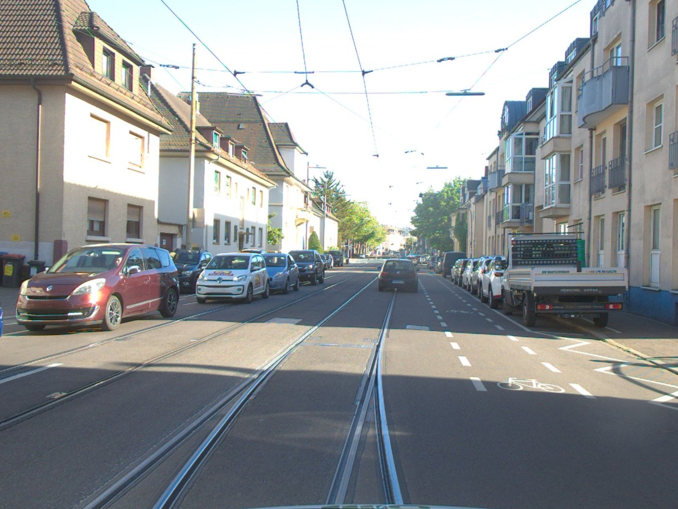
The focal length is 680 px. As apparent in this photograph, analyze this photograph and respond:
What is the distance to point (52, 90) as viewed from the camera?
923 inches

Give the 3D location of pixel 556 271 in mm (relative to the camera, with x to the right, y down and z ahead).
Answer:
(4884, 369, 15388)

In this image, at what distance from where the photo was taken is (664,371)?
10.6m

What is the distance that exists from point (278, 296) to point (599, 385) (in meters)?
16.0

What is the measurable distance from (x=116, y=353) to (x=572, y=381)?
6.39 meters

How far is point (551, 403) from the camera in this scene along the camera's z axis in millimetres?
7528

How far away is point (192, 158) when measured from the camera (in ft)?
119

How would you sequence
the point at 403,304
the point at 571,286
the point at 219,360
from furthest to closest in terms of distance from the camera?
1. the point at 403,304
2. the point at 571,286
3. the point at 219,360

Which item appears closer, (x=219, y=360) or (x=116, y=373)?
(x=116, y=373)

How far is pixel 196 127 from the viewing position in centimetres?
4434

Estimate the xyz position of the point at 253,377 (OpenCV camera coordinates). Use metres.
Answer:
(-1.07, 1.47, 8.59)

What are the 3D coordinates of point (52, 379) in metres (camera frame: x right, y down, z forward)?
(-3.33, 1.38, 7.94)

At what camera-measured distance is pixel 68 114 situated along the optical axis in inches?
923

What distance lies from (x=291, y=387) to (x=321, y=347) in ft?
11.1

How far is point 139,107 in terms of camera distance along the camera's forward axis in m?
28.8

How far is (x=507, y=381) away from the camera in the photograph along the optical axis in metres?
8.74

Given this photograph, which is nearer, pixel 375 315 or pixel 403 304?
pixel 375 315

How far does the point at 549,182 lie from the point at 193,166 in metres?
18.2

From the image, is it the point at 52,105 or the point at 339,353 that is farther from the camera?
the point at 52,105

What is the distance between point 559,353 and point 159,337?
6946mm

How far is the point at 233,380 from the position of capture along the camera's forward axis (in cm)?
833

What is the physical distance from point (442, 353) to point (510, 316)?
8861 mm

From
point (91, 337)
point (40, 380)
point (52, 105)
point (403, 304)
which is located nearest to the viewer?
point (40, 380)
